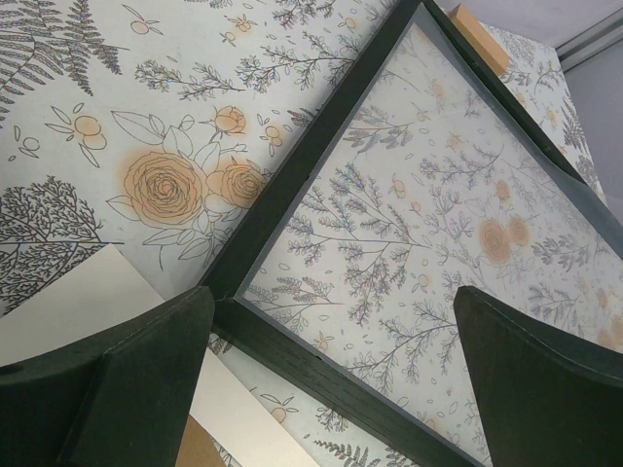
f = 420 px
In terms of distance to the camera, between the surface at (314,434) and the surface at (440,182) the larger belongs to the surface at (440,182).
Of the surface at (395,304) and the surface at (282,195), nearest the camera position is the surface at (282,195).
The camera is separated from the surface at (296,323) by 23 centimetres.
